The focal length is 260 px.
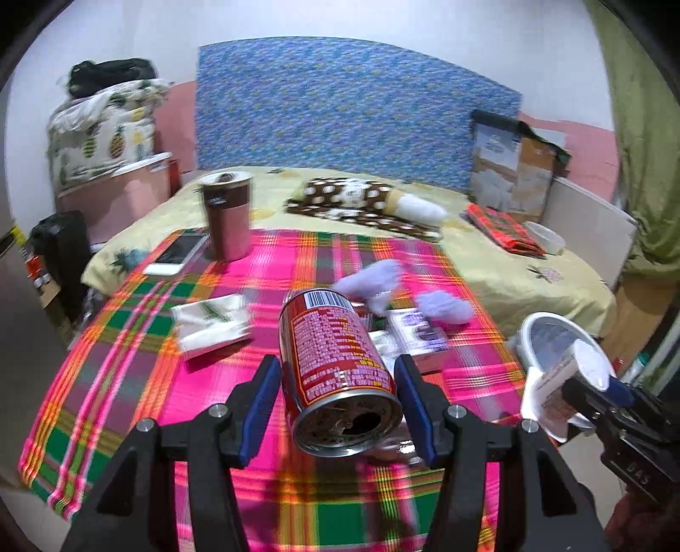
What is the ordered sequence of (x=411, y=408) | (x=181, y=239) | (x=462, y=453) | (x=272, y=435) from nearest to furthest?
(x=462, y=453) → (x=411, y=408) → (x=272, y=435) → (x=181, y=239)

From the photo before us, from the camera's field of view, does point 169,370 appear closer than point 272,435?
No

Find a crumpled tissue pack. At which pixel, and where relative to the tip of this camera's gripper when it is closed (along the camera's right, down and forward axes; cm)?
[210,325], offset (-12.7, -0.2, 11.1)

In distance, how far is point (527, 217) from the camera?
109.1 cm

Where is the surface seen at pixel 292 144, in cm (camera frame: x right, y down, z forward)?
(-24.3, -81.1, 125.6)

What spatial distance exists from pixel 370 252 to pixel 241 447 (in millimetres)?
435

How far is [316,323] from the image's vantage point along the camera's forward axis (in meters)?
0.115

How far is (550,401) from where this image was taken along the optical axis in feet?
0.430

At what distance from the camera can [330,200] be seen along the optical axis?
77.8cm

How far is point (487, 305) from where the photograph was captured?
2.045ft

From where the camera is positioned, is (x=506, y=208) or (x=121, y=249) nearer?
(x=121, y=249)

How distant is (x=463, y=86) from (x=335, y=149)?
2.862 ft

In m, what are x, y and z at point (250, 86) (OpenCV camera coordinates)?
(-0.465, -1.113, 1.034)

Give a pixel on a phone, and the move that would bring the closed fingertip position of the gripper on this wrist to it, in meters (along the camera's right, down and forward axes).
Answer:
(178, 253), offset (-0.270, -0.103, 0.258)

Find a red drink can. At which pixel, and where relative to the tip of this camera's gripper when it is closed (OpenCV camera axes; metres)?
(335,365), offset (0.000, -0.008, -0.038)

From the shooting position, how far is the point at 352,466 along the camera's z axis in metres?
0.177

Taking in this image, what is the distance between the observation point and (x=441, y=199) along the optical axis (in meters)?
1.232

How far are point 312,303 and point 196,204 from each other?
919mm

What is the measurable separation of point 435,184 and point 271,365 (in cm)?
158.7

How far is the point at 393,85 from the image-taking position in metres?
1.057
